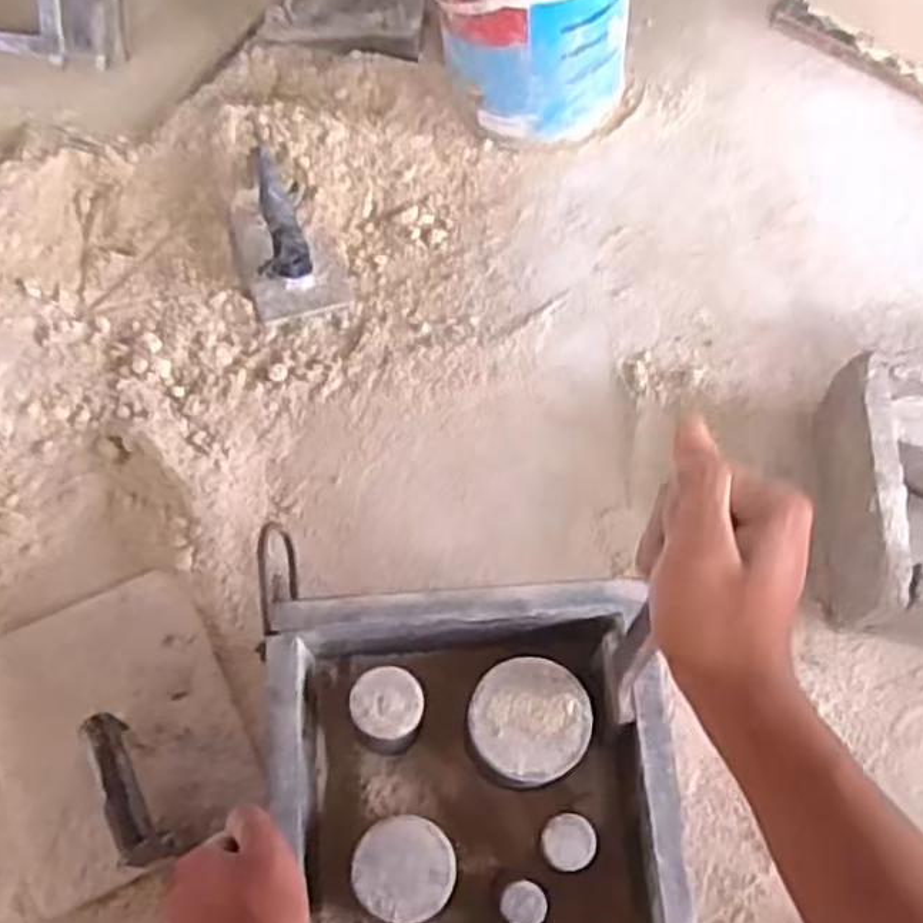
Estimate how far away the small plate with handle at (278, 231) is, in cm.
79.6
